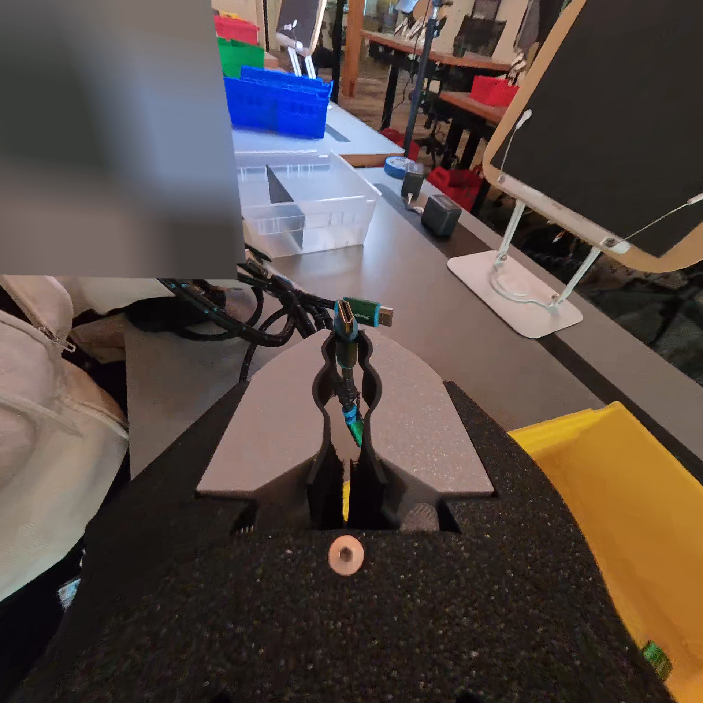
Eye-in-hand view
Along the depth axis, the point at x=395, y=26 lies beyond the point at x=631, y=82 by 173.2 in.
In terms of distance to the camera, between the blue crate at x=277, y=103 and the tablet stand at x=517, y=293 the larger belongs to the blue crate.
The estimated depth of the point at x=289, y=231 from the camera is 19.4 in.
Of the point at x=642, y=562 and the point at x=231, y=413, the one nearer the lens is the point at x=231, y=413.
